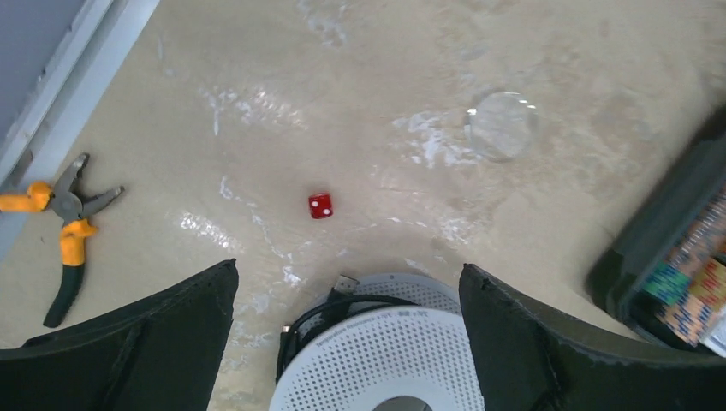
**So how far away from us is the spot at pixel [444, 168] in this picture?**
approximately 30.4 centimeters

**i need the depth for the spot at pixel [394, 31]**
approximately 27.7 centimeters

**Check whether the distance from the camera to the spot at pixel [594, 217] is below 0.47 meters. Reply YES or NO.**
YES

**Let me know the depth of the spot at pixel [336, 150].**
approximately 29.1 centimeters

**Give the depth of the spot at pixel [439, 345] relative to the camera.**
approximately 26.2 centimeters

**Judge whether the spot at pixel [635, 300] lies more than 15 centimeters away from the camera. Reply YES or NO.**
YES

